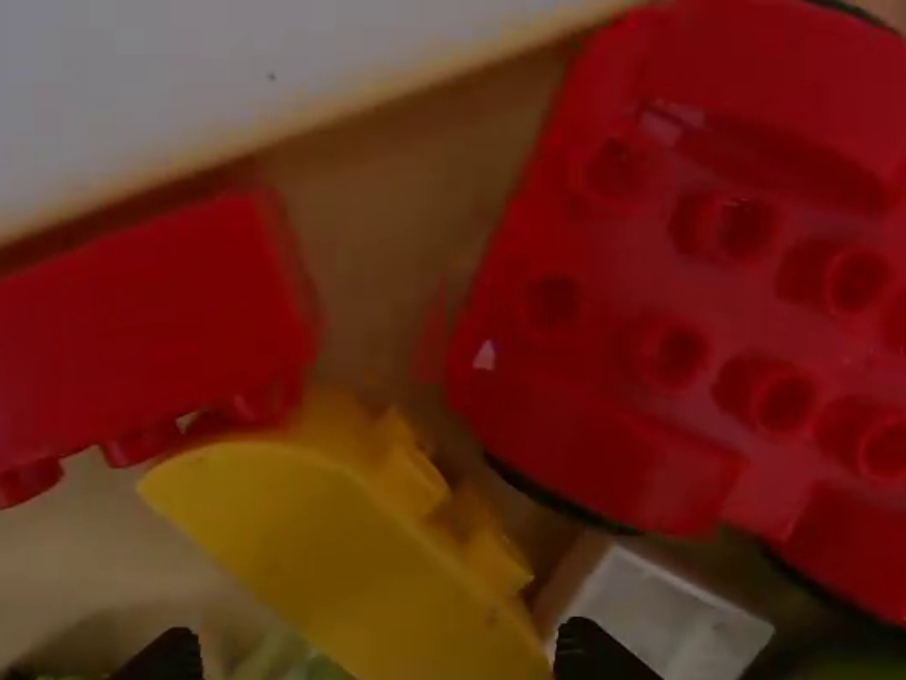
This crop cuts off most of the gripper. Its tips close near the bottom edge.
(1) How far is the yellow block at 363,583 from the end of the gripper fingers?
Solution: Distance is 22 millimeters.
